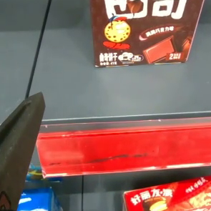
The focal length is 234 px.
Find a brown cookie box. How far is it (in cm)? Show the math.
Location: (146, 19)
Endpoints: (91, 23), (197, 23)
Span in the image = 197 - 91 = 106 px
True span ~ 8.7 cm
Depth = focal length * true span / span in the image = 234 * 8.7 / 106 = 19.2 cm
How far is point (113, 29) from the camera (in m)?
0.192
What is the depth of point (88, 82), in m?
0.208
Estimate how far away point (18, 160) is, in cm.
9.0
